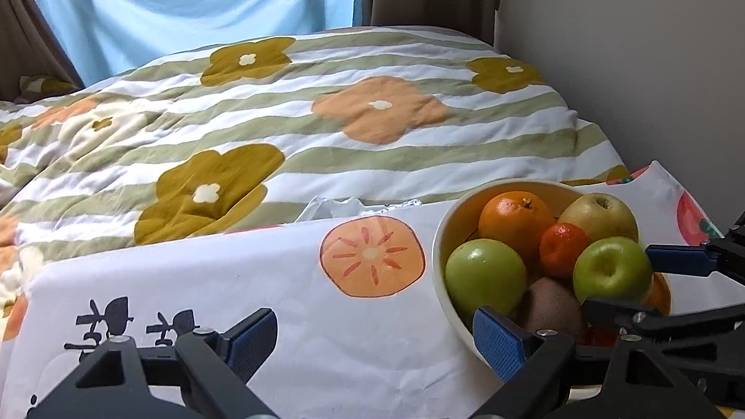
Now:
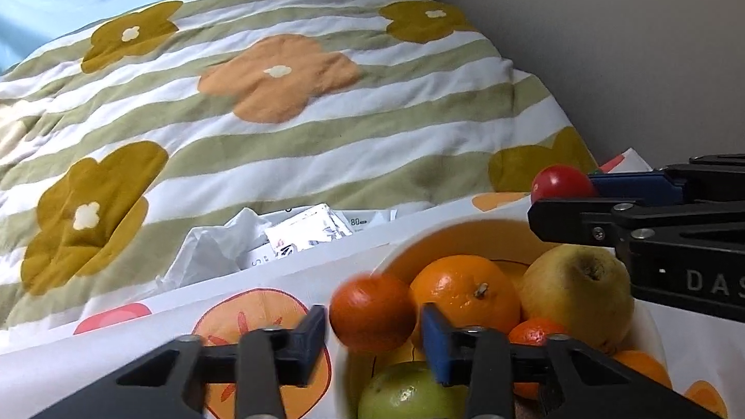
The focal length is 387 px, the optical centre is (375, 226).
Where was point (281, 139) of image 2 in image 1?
[382, 156]
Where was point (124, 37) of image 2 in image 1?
[241, 61]
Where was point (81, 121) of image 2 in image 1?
[202, 122]
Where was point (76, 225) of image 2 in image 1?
[195, 199]
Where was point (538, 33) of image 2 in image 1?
[602, 90]
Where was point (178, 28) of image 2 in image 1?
[291, 60]
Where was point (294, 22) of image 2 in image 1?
[394, 67]
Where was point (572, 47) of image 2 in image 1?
[631, 101]
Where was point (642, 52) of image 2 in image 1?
[688, 103]
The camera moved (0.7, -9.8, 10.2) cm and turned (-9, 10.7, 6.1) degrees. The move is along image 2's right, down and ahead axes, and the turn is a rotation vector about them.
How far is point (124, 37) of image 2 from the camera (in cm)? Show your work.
In image 1: (241, 61)
Lens distortion: too large to triangulate
Estimated depth ≈ 70.7 cm
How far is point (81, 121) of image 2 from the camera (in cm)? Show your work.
In image 1: (202, 122)
Lens distortion: too large to triangulate
Estimated depth ≈ 56.2 cm
